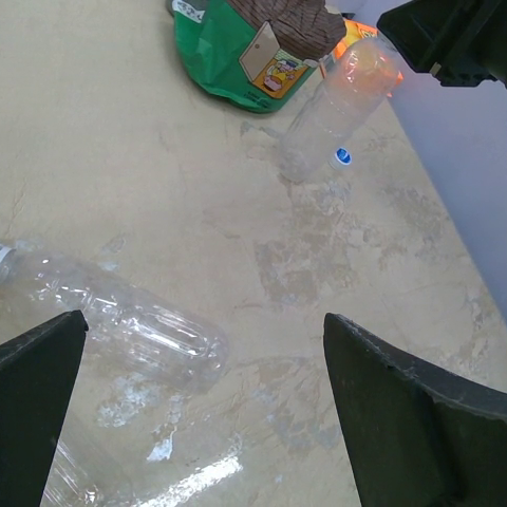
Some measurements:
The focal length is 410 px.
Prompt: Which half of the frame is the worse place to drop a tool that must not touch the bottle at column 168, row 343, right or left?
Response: Left

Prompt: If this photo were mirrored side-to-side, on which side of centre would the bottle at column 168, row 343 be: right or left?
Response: Right

